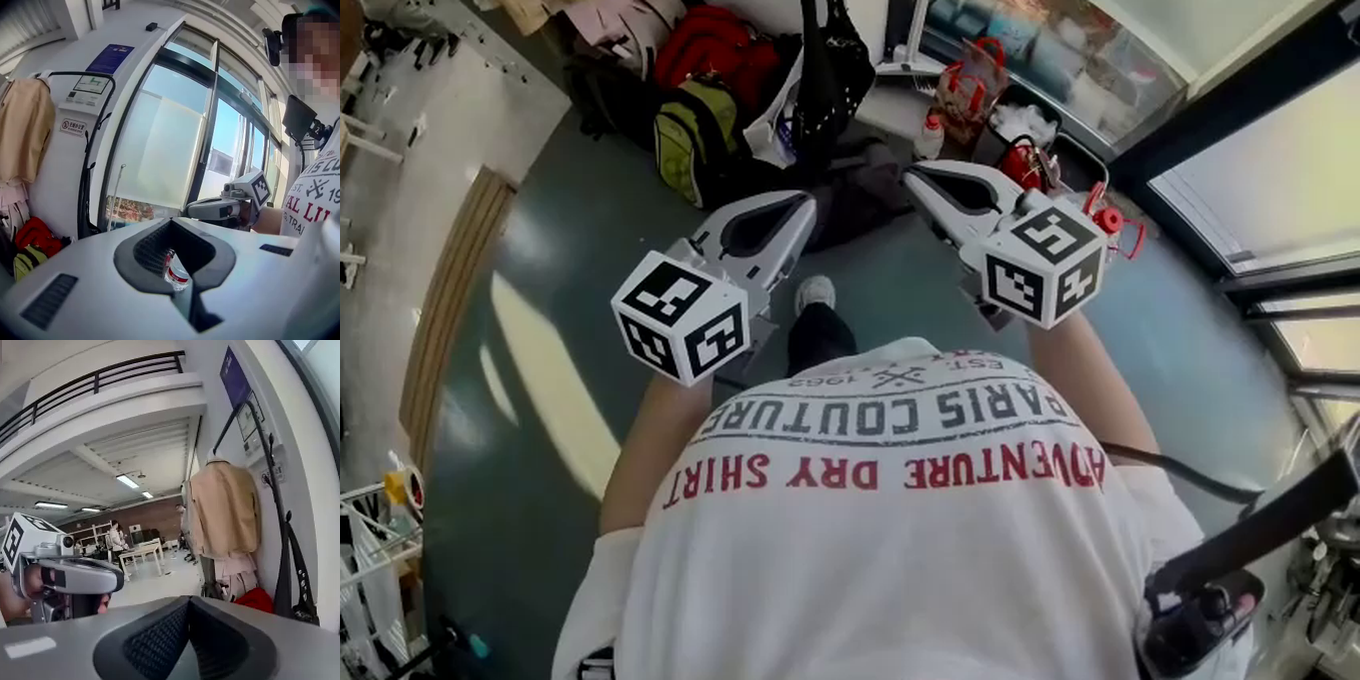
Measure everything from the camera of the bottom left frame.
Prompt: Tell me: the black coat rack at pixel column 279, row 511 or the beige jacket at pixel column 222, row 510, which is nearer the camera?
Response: The black coat rack.

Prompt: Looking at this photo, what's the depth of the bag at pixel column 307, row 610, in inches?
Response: Around 14.9 inches.

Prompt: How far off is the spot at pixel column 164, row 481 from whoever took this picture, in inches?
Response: Around 219.9 inches.

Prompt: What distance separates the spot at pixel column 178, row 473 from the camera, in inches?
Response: Around 202.7 inches.

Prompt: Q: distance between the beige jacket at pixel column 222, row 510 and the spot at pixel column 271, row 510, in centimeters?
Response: Around 36.0 centimeters.

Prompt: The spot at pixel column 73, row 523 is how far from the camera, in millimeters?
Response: Around 6863 millimeters.

